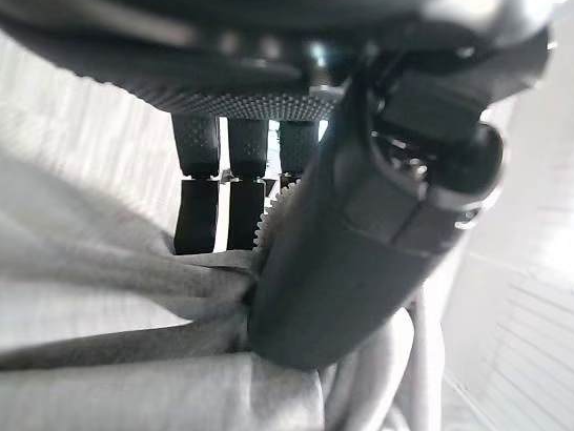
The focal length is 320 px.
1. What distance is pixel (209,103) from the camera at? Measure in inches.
It's 3.1 inches away.
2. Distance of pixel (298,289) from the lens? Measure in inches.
Depth: 3.0 inches.
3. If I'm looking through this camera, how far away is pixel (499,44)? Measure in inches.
Somewhere near 1.9 inches.
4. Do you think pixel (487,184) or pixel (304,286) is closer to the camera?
Closer: pixel (487,184)
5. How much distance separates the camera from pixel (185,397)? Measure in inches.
Looks like 3.4 inches.
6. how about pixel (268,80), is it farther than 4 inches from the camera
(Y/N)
N.
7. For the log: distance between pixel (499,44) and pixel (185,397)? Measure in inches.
Close to 4.1 inches.
